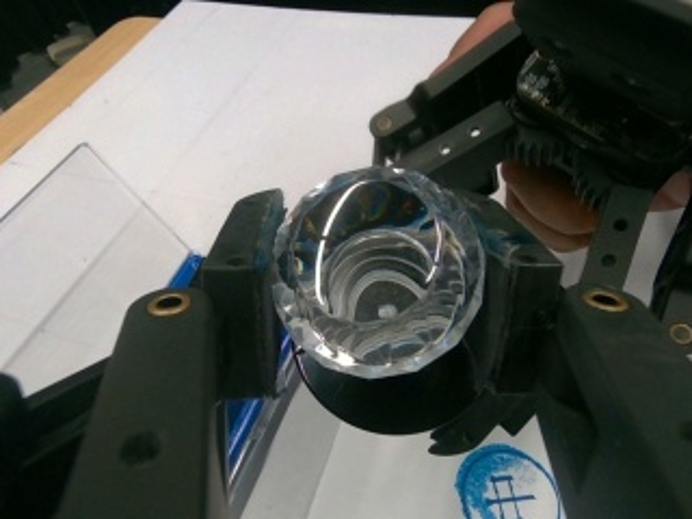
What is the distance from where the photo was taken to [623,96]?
0.405 ft

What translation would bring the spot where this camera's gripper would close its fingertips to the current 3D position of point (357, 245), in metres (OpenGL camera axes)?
(-0.001, -0.002, 0.020)

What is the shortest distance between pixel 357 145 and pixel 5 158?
309mm

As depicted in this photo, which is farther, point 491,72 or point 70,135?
point 70,135

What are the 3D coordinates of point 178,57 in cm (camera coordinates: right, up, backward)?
(-16.5, 20.0, -46.0)

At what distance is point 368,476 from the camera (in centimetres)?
20.8

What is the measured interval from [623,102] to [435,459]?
160mm

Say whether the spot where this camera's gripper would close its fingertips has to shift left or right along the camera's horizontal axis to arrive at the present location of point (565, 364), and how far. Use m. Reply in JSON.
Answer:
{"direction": "right", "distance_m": 0.030}

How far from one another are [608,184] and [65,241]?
233 mm

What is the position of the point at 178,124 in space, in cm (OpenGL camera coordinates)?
(-14.0, 11.3, -38.9)

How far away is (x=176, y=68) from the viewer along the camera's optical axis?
44.7 centimetres

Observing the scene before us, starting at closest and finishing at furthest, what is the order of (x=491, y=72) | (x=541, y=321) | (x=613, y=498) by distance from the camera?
(x=613, y=498), (x=541, y=321), (x=491, y=72)

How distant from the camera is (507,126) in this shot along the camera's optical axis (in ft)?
0.481

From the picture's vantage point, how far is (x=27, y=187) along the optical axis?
358 mm

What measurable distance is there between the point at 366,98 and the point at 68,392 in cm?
35.6

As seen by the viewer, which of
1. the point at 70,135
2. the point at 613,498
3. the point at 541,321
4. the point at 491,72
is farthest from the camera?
the point at 70,135

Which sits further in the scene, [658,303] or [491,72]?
[491,72]

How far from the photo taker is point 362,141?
0.352 meters

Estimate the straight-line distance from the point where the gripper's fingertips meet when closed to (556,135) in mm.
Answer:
78

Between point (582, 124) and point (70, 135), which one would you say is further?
point (70, 135)

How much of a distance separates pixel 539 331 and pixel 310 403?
172 millimetres

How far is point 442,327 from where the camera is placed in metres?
0.081

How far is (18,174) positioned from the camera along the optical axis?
0.369 meters

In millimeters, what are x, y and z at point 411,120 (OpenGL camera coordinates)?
(22, 48, -160)

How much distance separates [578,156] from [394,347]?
0.329ft

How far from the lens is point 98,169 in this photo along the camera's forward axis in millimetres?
235

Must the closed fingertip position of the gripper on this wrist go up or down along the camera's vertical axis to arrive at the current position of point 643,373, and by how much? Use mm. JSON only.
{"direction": "down", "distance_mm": 19}
